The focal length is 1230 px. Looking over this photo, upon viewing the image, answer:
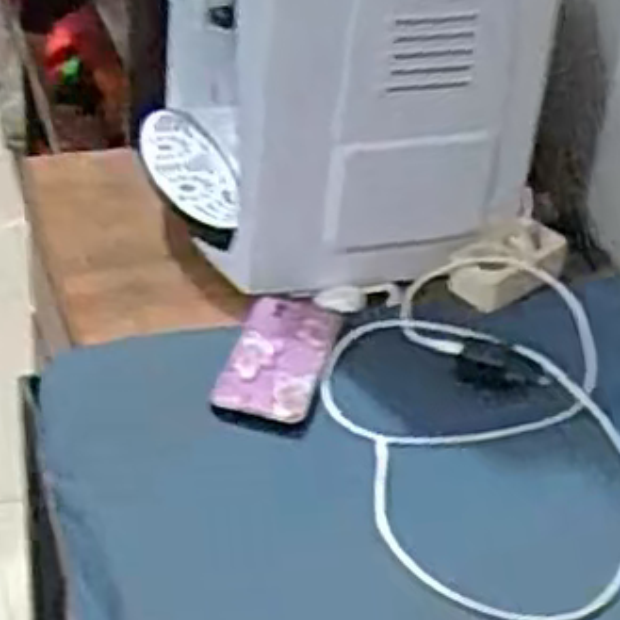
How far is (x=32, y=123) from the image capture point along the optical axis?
2319 millimetres

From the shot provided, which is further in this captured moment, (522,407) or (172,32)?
(172,32)

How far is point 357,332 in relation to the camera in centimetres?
110.1

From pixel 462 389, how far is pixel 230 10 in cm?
40.7

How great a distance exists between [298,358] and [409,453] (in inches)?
5.21

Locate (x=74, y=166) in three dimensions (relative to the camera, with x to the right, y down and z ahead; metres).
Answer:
(-0.254, -0.154, 1.314)

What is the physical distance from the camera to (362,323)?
1122 millimetres

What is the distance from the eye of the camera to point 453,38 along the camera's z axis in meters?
1.083

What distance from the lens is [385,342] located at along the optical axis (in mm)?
1094

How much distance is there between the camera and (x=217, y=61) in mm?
1251

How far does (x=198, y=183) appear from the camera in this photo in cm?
120.7

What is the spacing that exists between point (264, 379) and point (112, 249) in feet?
0.997

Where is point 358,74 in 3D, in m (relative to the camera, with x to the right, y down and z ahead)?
(0.045, -0.216, 1.126)

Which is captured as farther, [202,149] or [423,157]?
[202,149]

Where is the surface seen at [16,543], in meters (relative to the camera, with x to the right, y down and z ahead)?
(-0.456, 0.362, 1.899)

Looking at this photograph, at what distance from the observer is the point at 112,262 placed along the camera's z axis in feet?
4.109

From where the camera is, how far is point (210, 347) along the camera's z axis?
1.053m

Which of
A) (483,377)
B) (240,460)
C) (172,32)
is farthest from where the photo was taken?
(172,32)

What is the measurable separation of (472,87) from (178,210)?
12.23 inches

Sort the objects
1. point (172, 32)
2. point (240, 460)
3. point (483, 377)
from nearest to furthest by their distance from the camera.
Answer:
point (240, 460)
point (483, 377)
point (172, 32)

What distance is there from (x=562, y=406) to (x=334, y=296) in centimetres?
25.2

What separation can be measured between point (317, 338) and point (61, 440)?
0.245 meters

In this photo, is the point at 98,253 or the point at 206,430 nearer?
the point at 206,430
